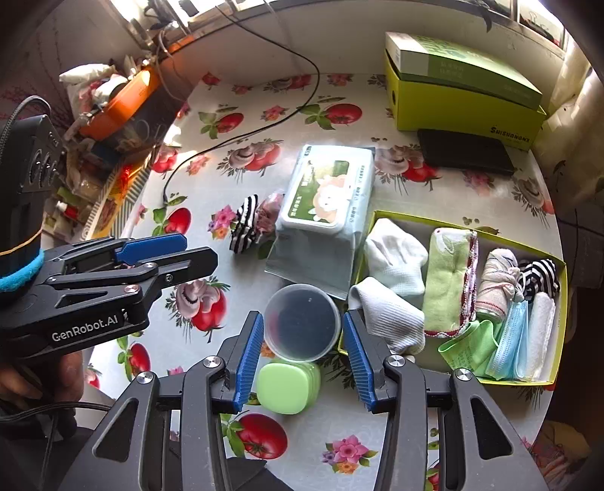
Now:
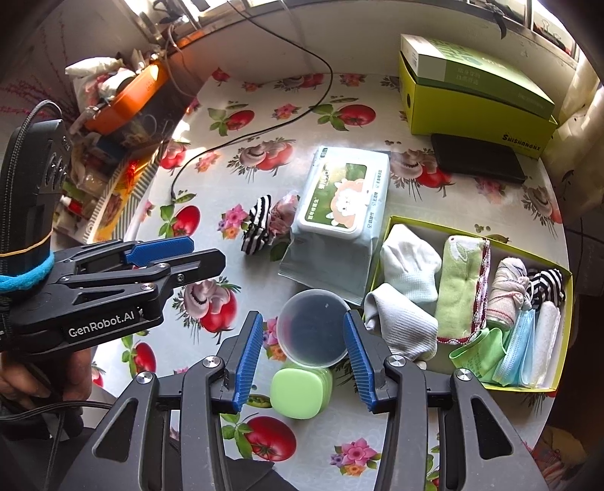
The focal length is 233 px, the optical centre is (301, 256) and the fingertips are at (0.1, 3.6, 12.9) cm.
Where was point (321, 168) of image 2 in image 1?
[304, 166]
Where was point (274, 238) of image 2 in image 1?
[261, 236]
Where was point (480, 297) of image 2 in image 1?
[468, 289]
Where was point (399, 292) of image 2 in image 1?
[384, 286]
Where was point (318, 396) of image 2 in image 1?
[305, 391]
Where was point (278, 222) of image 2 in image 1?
[264, 220]
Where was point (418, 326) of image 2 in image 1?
[404, 319]
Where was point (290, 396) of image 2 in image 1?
[277, 392]
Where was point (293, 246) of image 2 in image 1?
[278, 243]
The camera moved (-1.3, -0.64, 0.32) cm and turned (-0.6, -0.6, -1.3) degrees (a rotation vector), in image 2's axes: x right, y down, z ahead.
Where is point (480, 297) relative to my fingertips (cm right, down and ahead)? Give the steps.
In image 1: (468, 289)
Lens distortion: too large to triangulate
Estimated depth ≈ 17.2 cm
Right of the camera ≈ 17.2 cm
Down from the camera ≈ 3.9 cm
From the fingertips = (right, down, depth) - fingertips = (17.2, 3.9, 17.2) - (0.1, 3.6, 12.9) = (17.1, 0.3, 4.3) cm
Is that point where the fingertips would close? no
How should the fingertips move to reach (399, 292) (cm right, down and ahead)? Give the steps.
In image 1: (384, 286)
Lens distortion: too large to triangulate
Estimated depth ≈ 20.1 cm
Right of the camera ≈ 9.1 cm
Down from the camera ≈ 3.4 cm
From the fingertips = (right, down, depth) - fingertips = (9.1, 3.4, 20.1) - (0.1, 3.6, 12.9) = (9.0, -0.2, 7.2) cm
Is that point where the fingertips would close? no
